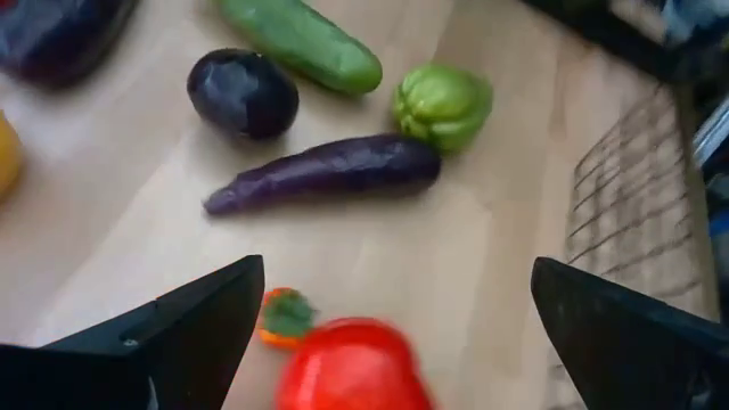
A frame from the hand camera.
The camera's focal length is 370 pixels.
**Work out whether the surface at 650,181 or the surface at 555,230 is the more distant one.**
The surface at 650,181.

**For the surface at 398,63 and the surface at 452,111, whose distance to the camera is larger?**
The surface at 398,63, by depth.

**Please compare the surface at 608,359 and the surface at 209,167 and say which is nearer to the camera.**
The surface at 608,359, by the look of it.

**Estimate the camera's range to the surface at 117,142. I need it in inches.**
It's roughly 9.1 inches from the lens.

